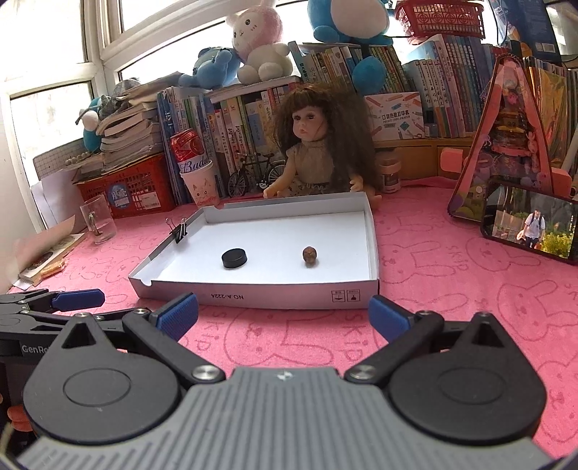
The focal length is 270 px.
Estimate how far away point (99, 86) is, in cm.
73.6
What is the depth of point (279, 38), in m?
0.534
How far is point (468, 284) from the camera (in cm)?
23.7
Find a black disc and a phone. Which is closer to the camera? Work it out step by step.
Black disc: pixel (233, 258), depth ~ 35.3 cm
Phone: pixel (510, 226), depth ~ 26.6 cm
Depths: 26.6 < 35.3
Closer: phone
